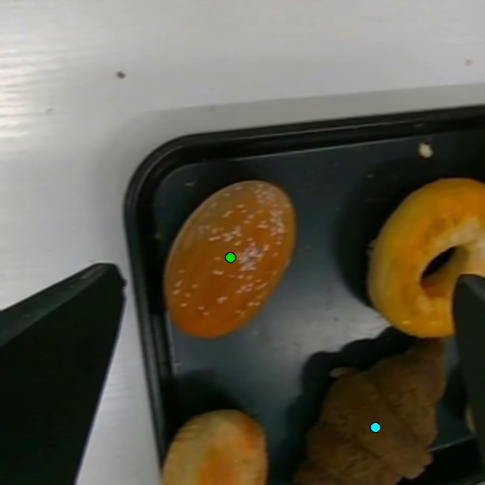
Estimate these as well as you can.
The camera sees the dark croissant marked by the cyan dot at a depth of 32.9 cm.
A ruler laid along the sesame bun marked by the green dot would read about 8.3 cm.
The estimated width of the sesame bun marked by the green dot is 5.4 cm.
